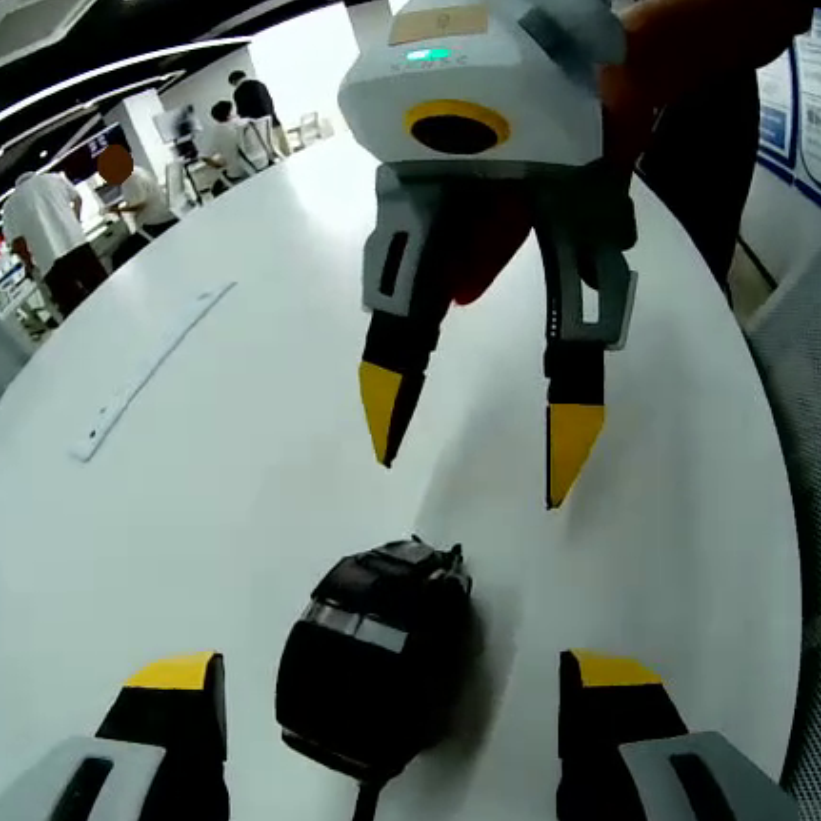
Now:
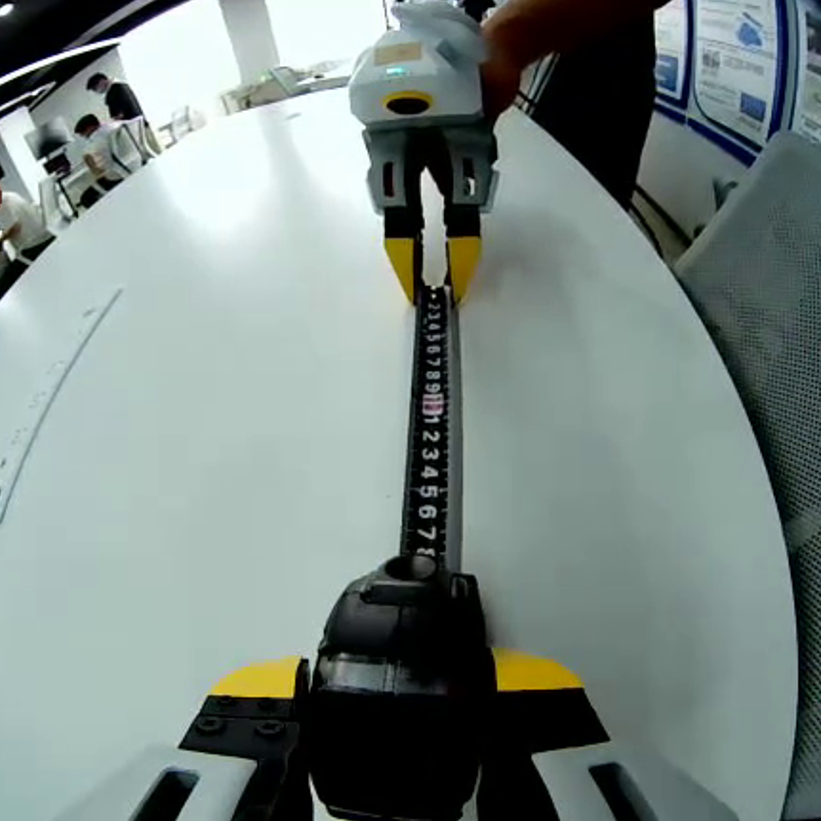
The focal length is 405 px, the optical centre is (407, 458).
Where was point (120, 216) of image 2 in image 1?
[246, 209]
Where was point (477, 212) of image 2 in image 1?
moved
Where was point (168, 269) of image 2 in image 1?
[284, 268]
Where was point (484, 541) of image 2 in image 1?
[517, 550]
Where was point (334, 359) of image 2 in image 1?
hidden
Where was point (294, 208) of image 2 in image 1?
hidden
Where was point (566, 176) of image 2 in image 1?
[666, 227]
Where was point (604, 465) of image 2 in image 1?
[646, 502]
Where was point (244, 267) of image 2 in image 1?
[354, 277]
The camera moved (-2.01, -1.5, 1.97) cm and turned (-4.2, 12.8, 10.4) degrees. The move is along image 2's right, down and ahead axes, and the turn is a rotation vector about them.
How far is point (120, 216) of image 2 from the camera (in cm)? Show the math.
In image 1: (246, 209)
Lens distortion: too large to triangulate
Depth ~ 57.3 cm
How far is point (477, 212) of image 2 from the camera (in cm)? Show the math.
In image 1: it moved, so can't triangulate
Depth ~ 22.3 cm
